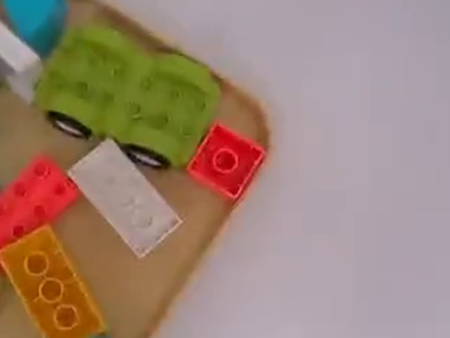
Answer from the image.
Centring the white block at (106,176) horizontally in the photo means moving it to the right.
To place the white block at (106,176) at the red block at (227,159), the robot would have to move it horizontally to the right in the image.
